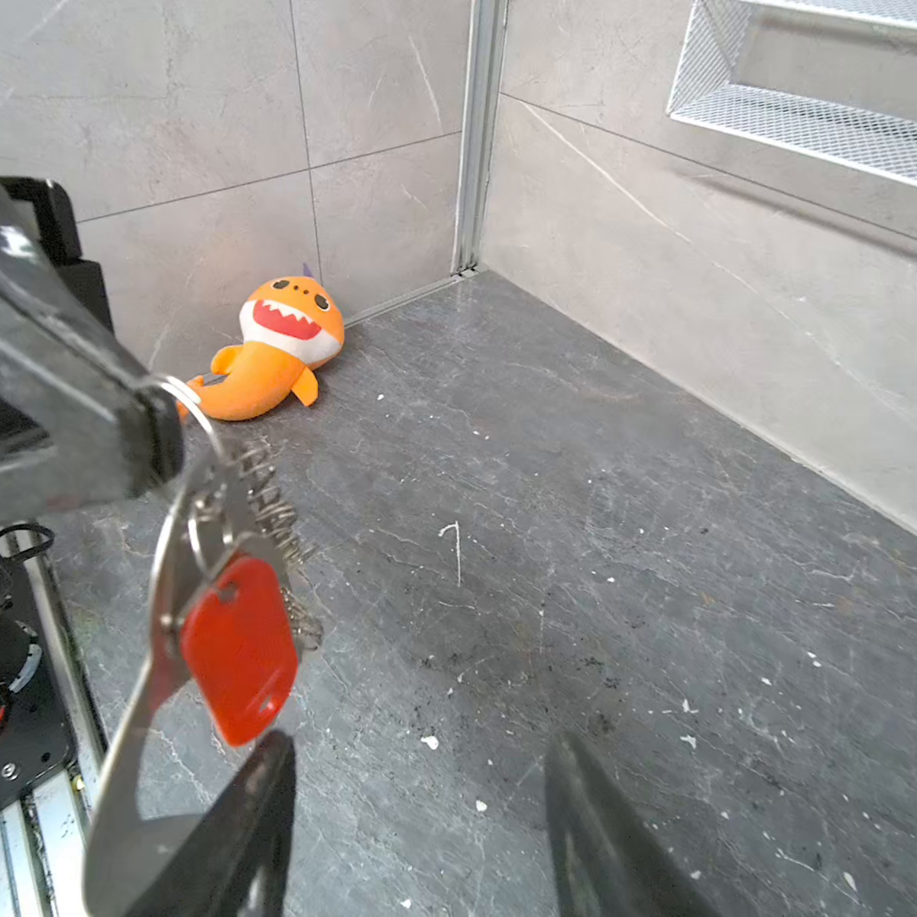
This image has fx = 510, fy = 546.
Does the red-tagged key located at column 241, row 647 appear on the left or right relative to the tool tip? Answer: left
What is the projected distance from the fingertips to the red-tagged key located at column 241, row 647 along the approach direction? Give it in mm. A rough figure will do. Answer: 10
